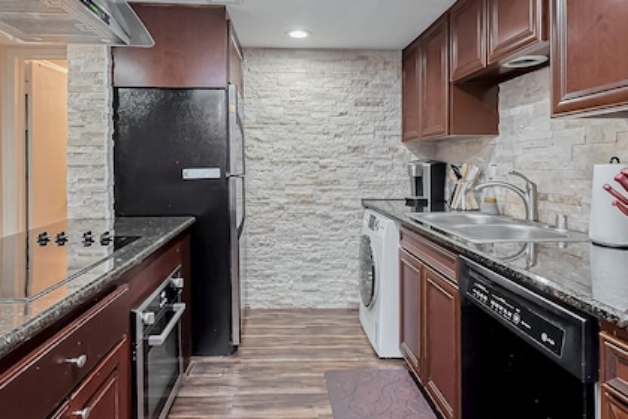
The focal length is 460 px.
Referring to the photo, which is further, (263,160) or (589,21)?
(263,160)

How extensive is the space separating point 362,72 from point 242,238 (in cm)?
174

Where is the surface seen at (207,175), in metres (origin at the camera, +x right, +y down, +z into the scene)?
(-0.67, -0.22, 2.90)

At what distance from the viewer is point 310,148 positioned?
3960 millimetres

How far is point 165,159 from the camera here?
2.87 m

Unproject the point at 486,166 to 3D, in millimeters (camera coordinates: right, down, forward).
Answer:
(1163, -295, 3125)

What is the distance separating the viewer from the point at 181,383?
8.60 feet

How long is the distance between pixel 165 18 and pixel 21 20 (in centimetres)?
129

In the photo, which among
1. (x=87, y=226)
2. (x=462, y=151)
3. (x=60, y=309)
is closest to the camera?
(x=60, y=309)

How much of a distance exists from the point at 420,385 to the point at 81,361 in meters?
1.83

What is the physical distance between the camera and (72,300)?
45.4 inches

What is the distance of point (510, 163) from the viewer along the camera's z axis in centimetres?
280

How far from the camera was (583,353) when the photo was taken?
1170mm

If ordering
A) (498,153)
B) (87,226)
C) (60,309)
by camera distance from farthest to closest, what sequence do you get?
(498,153) → (87,226) → (60,309)

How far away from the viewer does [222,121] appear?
2.86 m

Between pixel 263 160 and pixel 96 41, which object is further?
pixel 263 160

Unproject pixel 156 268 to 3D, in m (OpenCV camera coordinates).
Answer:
(-0.70, 0.25, 2.06)

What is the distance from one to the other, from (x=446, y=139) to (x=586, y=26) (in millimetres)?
2125

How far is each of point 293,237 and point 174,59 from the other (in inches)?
72.6

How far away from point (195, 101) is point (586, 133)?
7.04ft

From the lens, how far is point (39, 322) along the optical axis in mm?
1002

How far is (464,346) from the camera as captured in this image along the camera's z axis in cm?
193

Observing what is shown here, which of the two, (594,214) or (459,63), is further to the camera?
(459,63)
